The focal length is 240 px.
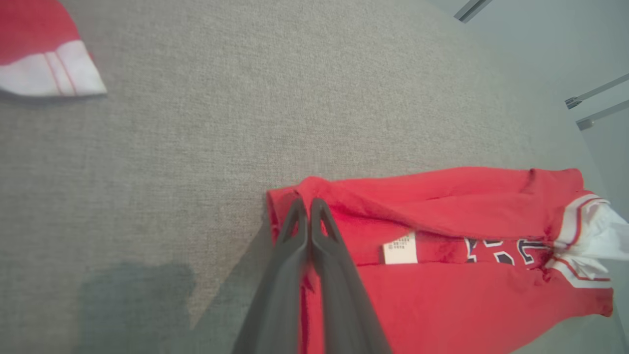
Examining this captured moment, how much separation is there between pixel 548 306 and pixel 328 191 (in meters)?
0.270

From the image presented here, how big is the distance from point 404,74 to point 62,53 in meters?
0.231

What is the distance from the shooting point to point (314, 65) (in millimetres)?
173

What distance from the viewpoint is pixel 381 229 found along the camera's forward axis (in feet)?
0.508

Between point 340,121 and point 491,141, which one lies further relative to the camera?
point 491,141

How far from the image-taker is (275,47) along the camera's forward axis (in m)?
0.162

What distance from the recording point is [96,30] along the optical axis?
115 millimetres

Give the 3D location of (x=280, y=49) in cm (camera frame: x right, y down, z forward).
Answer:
(-2.3, -9.6, 16.4)

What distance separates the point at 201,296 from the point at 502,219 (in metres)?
0.249

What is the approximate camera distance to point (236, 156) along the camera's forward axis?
0.129 metres

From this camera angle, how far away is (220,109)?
0.433 feet

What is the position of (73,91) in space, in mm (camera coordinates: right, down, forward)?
(-104, -42, 98)

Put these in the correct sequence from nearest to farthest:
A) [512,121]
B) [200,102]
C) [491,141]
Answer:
1. [200,102]
2. [491,141]
3. [512,121]

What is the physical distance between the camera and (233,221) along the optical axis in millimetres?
120

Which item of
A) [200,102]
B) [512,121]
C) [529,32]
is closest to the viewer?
[200,102]

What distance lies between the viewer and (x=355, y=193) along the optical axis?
144mm

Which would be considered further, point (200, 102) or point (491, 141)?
point (491, 141)

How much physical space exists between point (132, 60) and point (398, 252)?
0.186 meters

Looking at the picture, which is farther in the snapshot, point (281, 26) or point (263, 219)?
point (281, 26)

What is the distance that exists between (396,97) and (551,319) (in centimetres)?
26.9

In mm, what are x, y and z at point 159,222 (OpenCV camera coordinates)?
(-69, 15, 107)

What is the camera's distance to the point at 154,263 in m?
0.103
